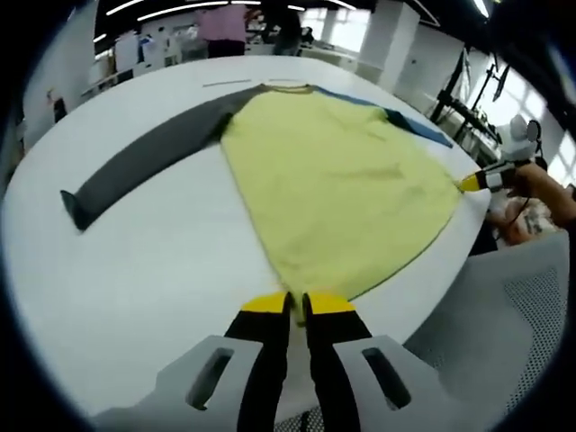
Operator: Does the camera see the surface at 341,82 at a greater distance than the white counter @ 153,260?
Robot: Yes
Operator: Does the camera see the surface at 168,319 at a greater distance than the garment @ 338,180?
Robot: No
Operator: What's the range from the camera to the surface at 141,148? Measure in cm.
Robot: Around 18.5 cm
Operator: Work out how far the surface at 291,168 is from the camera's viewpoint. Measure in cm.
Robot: Around 19.5 cm
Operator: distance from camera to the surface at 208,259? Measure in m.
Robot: Around 0.126 m
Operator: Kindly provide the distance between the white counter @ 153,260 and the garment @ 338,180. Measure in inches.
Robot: Around 7.4 in
